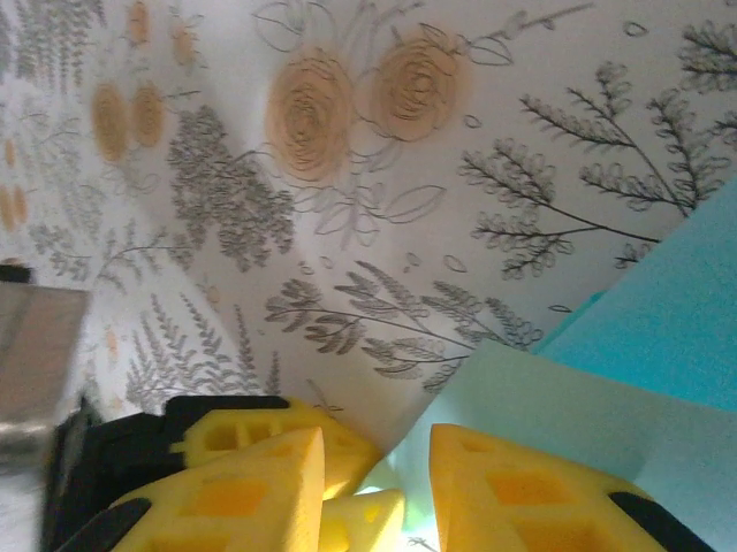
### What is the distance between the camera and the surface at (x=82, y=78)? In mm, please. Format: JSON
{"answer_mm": 243}

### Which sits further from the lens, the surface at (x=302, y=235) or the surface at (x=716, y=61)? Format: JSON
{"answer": "surface at (x=302, y=235)"}

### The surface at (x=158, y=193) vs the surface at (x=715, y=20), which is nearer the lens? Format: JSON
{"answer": "surface at (x=715, y=20)"}

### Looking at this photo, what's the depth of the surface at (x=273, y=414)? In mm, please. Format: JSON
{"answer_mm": 146}

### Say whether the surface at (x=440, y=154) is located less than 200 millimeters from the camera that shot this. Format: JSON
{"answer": true}

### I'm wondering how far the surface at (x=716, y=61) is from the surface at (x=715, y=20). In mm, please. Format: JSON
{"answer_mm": 7}

